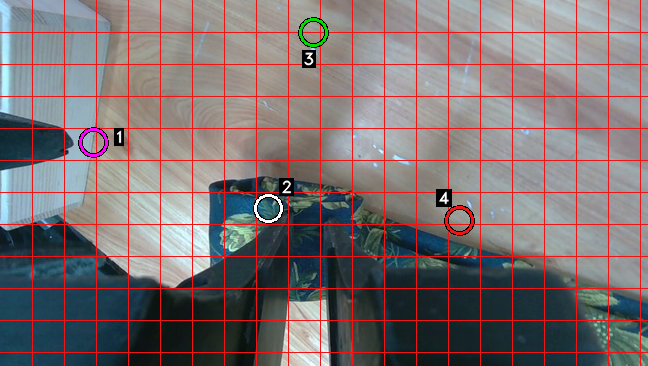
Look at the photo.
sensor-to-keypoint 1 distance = 252 mm
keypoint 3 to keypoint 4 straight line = 117 mm
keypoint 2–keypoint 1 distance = 189 mm
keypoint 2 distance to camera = 148 mm
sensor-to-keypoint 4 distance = 160 mm
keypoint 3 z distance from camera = 162 mm
